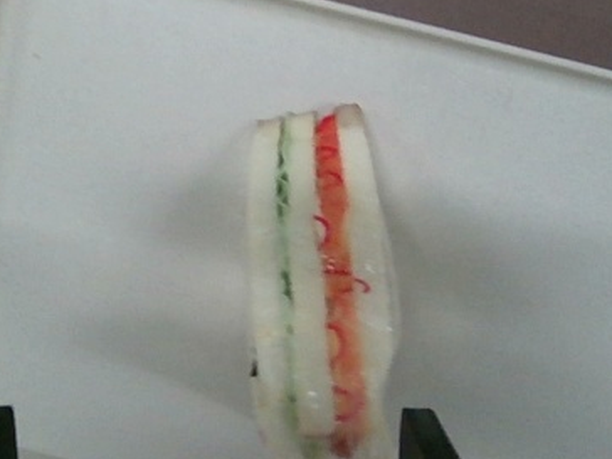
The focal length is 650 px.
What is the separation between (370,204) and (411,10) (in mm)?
88

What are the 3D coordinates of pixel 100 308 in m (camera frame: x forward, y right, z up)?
(0.310, -0.100, -0.038)

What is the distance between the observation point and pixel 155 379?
31.8cm

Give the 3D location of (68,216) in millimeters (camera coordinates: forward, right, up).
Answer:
(299, -112, 6)

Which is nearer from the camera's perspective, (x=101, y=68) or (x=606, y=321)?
(x=101, y=68)

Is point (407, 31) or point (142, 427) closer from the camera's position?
point (407, 31)

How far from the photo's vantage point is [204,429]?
1.061 ft

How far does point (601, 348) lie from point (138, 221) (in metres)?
0.221

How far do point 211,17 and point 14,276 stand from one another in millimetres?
155

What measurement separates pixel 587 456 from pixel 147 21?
288mm

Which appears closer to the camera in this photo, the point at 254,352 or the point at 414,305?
the point at 254,352

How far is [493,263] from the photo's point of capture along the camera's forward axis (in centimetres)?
30.1

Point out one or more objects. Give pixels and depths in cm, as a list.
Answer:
- tray (89, 217): 29.9 cm
- sandwich (316, 284): 23.3 cm

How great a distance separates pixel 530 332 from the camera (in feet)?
1.011

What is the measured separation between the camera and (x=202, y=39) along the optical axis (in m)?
0.280

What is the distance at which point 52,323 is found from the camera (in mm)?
312

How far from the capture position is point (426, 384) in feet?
1.034

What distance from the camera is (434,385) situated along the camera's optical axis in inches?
12.42
